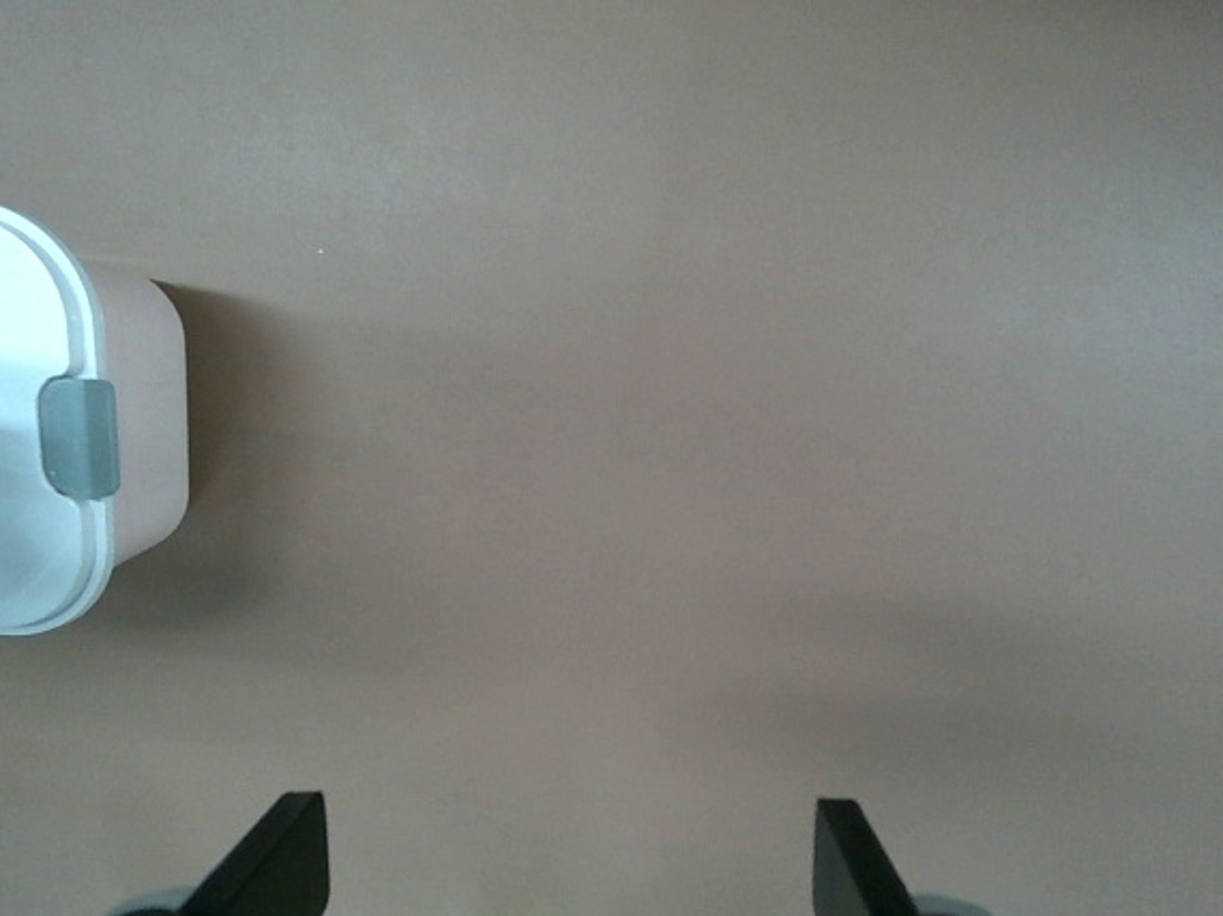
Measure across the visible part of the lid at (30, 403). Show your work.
Physical span ≈ 22.6 cm
Edges: (30, 222), (30, 631)
Span in the image = 631 - 222 = 409 px
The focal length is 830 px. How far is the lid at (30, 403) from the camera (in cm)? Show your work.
Depth = focal length · physical span / span in the image = 830 · 22.6 / 409 = 45.9 cm
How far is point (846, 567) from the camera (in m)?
0.606
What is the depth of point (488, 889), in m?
0.672
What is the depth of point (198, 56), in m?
0.545
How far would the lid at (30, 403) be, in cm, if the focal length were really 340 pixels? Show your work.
Depth = focal length · physical span / span in the image = 340 · 22.6 / 409 = 18.8 cm
